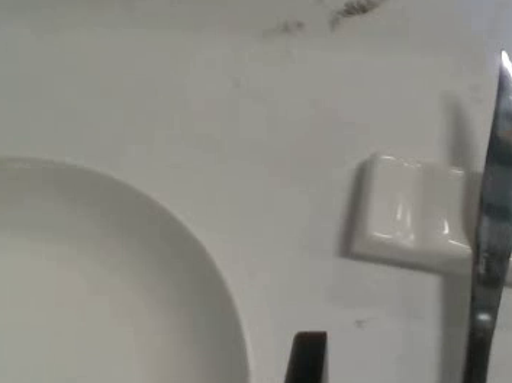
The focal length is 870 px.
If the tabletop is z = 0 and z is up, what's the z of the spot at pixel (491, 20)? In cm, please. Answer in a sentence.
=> Its height is 0.0 cm.
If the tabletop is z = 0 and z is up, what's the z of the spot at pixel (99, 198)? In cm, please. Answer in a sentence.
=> Its height is 2.1 cm.
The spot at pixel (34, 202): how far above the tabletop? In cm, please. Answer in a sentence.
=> It's 1.6 cm up.
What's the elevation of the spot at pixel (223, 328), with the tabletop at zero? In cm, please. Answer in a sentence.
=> Its height is 2.1 cm.
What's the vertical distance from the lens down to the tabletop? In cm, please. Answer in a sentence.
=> The camera is at 36.1 cm.
